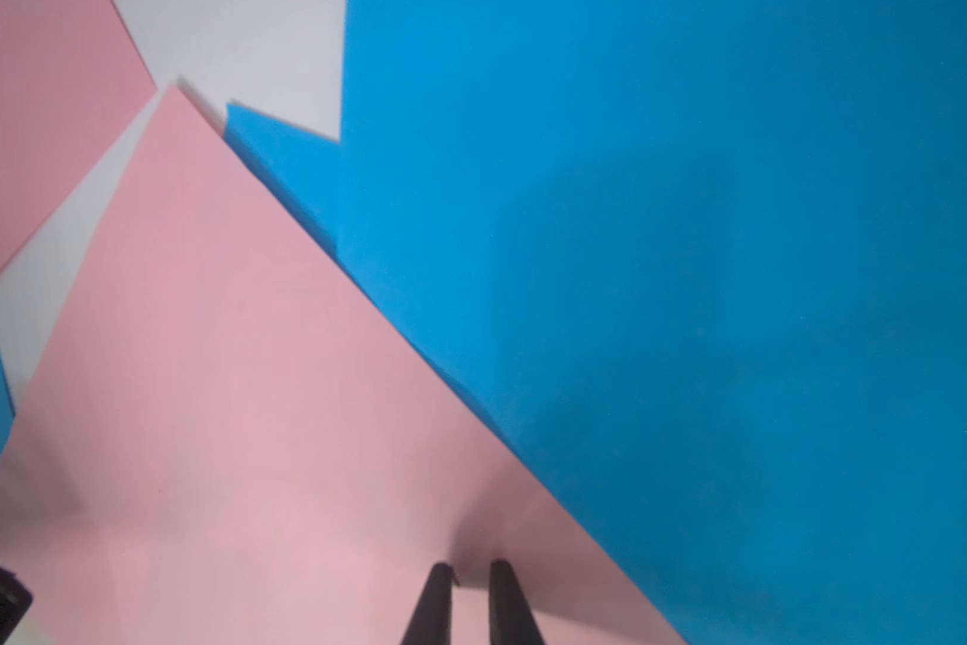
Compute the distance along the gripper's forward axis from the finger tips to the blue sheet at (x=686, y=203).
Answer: roughly 2.3 centimetres
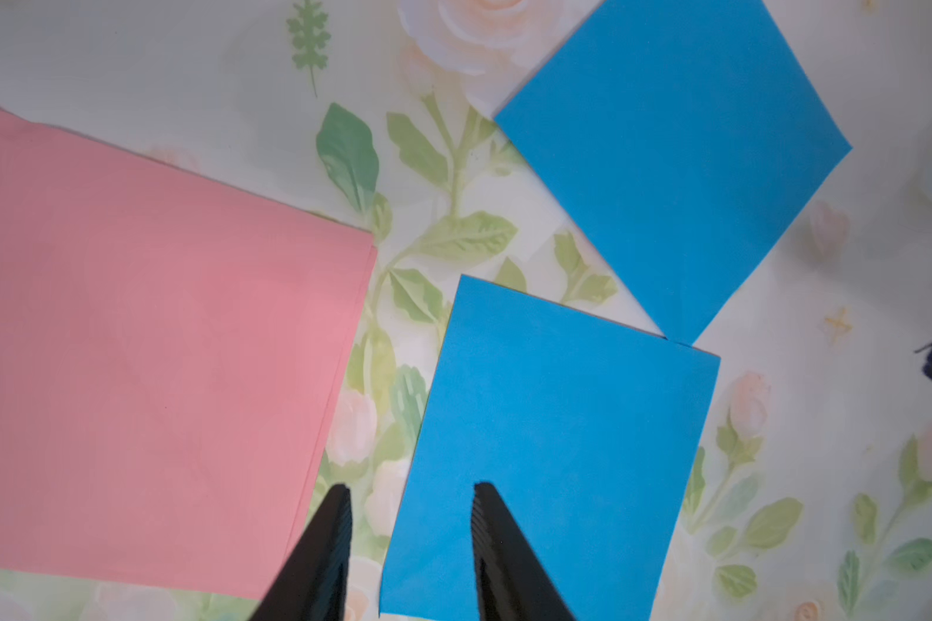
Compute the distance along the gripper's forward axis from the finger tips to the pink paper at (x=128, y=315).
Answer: roughly 10.2 centimetres
